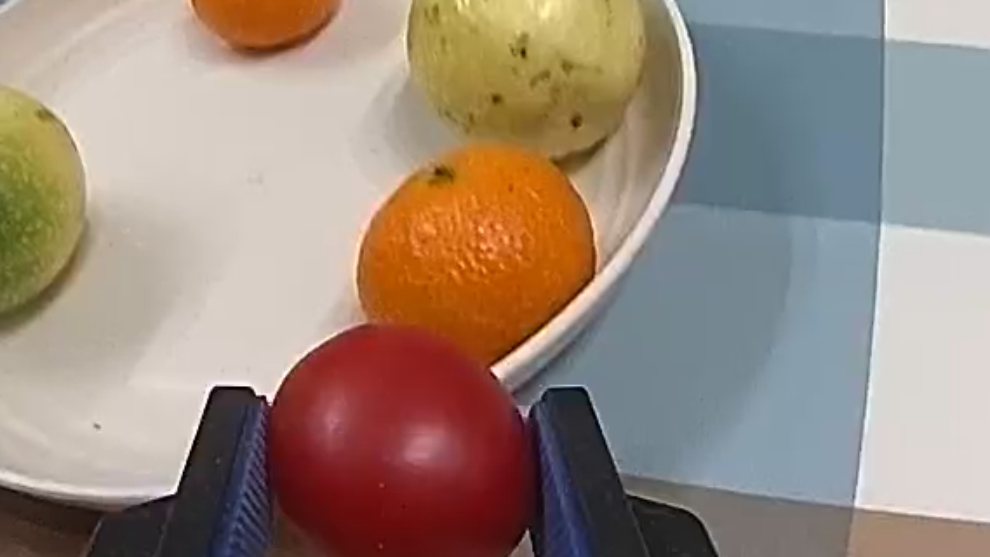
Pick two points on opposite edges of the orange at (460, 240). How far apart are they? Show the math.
Real span ≈ 4.0 cm
Endpoints: (379, 211), (586, 286)
Span in the image = √((586 − 379)² + (286 − 211)²) = 220 px
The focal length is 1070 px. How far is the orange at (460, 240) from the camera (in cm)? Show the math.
Distance from the camera = focal length × real span / span in the image = 1070 × 4.0 / 220 = 19.5 cm
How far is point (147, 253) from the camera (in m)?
0.25
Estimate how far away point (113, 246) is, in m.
0.26
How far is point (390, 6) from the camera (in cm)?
30.5
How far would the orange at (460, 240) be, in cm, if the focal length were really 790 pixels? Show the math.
Distance from the camera = focal length × real span / span in the image = 790 × 4.0 / 220 = 14.4 cm
